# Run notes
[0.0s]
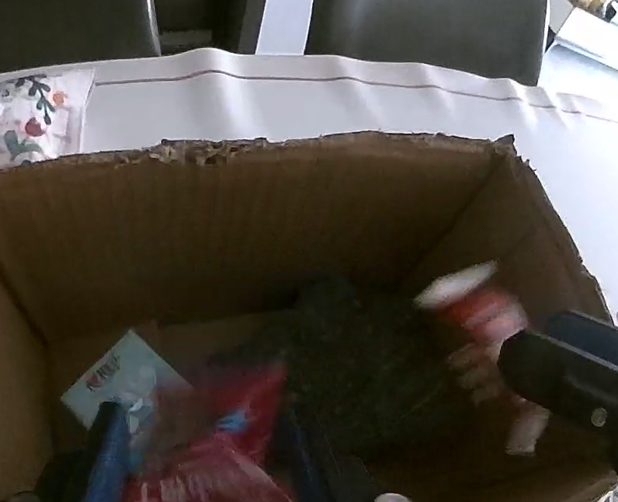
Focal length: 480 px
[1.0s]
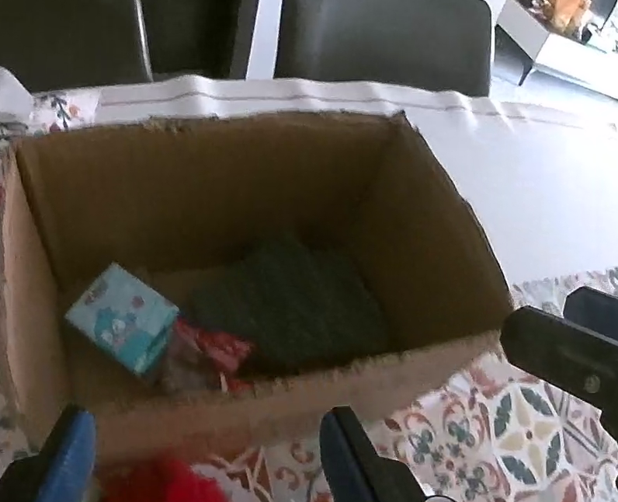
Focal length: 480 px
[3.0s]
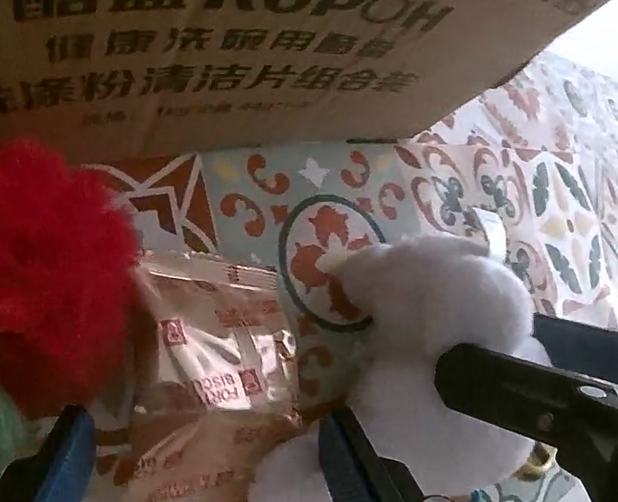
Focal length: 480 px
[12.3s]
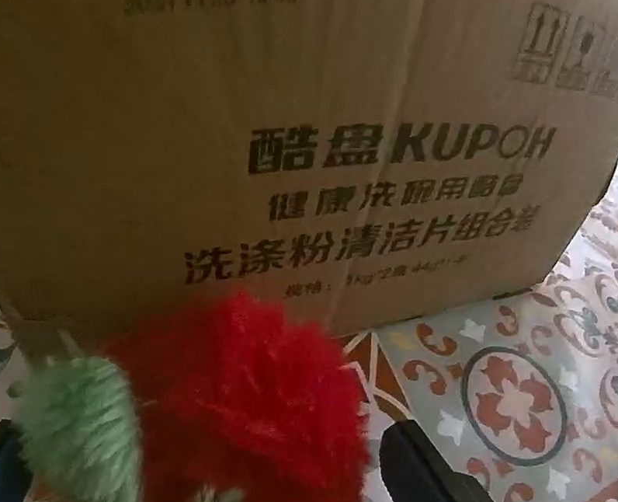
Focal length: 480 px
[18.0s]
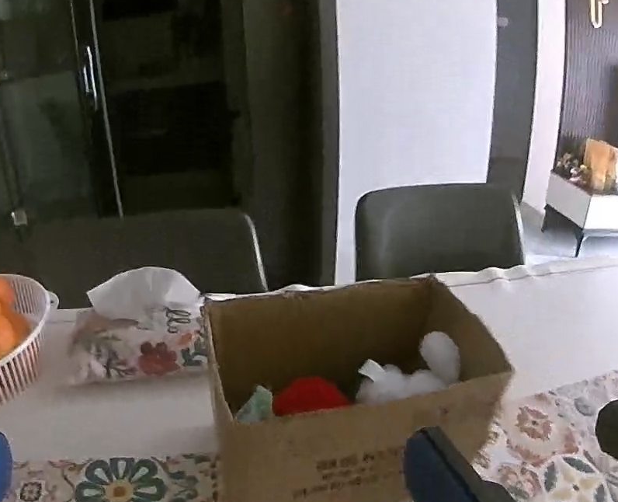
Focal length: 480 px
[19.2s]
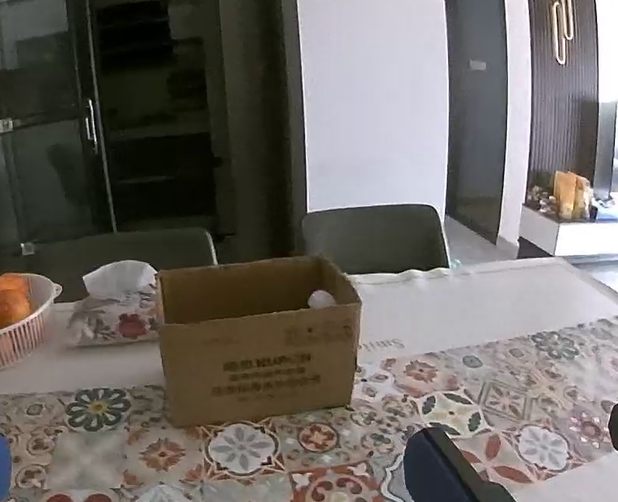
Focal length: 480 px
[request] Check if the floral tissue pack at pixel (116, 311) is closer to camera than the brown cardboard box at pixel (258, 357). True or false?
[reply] False
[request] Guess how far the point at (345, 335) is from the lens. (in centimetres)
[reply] Maybe 55.3 centimetres.
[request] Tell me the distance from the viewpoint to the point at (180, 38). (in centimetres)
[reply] Roughly 171.3 centimetres from the viewpoint.
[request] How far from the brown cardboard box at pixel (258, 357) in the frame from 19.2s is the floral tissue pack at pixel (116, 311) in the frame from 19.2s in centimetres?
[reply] roughly 31.2 centimetres
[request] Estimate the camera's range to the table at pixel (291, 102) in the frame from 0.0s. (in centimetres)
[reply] About 39.5 centimetres.
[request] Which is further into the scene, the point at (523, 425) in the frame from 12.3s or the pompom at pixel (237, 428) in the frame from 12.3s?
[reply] That would be the point at (523, 425) in the frame from 12.3s.
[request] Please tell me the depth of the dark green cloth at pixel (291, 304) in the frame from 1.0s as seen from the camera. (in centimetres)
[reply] Looks like 31.9 centimetres.
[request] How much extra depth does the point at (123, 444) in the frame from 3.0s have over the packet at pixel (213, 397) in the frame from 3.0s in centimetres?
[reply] It's 2.3 centimetres deeper.
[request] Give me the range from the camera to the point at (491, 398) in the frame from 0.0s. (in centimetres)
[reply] Somewhere near 23.3 centimetres.
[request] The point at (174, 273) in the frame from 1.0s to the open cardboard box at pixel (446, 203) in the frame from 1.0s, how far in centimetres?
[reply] Straight line: 20.1 centimetres.
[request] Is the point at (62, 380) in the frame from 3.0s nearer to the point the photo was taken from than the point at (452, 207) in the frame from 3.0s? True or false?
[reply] True
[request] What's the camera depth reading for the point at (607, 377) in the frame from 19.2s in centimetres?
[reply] Somewhere near 64.5 centimetres.
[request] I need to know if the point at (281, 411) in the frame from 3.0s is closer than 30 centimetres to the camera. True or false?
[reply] True
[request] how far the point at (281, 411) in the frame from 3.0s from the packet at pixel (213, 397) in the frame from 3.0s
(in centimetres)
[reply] Around 2.2 centimetres.
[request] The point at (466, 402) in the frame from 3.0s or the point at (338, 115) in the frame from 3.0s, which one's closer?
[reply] Pretty sure it's the point at (466, 402) in the frame from 3.0s.
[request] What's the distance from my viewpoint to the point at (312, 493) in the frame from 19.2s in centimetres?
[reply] Somewhere near 45.8 centimetres.
